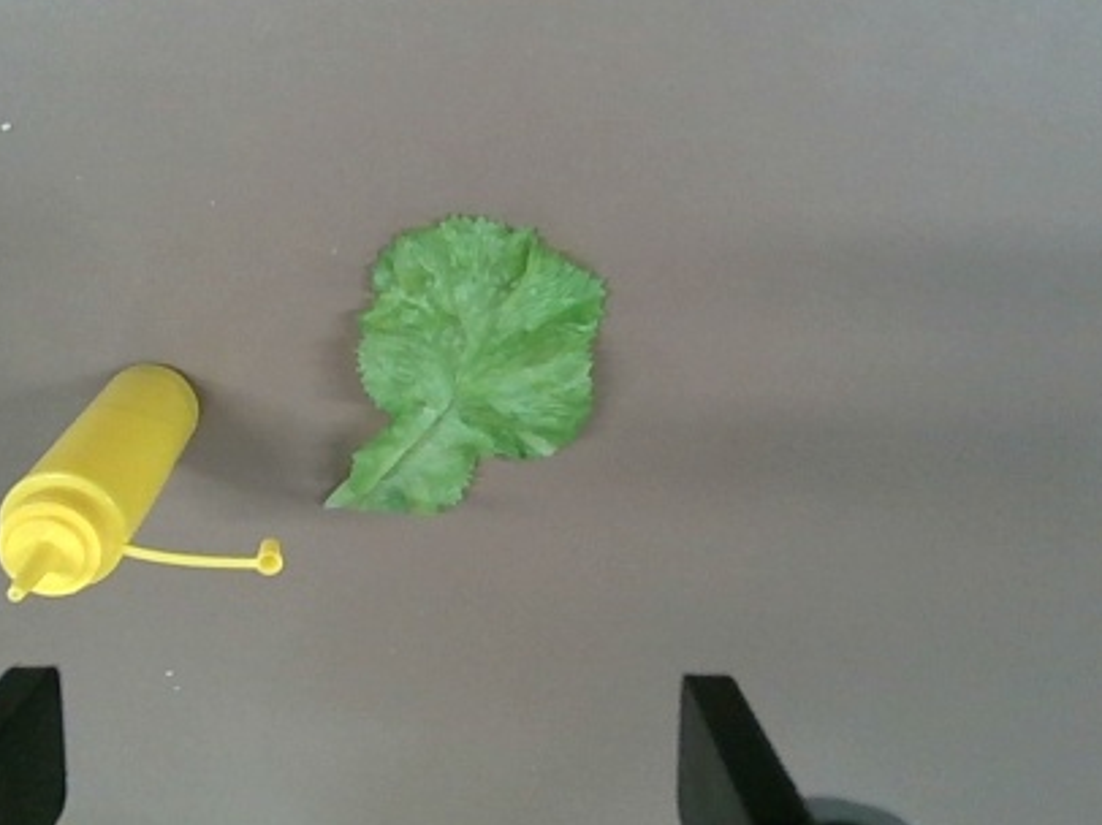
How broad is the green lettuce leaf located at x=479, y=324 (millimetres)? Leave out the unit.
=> 110
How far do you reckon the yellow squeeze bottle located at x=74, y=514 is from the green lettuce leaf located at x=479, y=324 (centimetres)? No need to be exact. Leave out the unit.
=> 20
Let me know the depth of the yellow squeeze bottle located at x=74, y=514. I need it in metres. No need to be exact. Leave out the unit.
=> 0.38
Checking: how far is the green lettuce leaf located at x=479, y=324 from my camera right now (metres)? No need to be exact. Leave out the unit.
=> 0.49
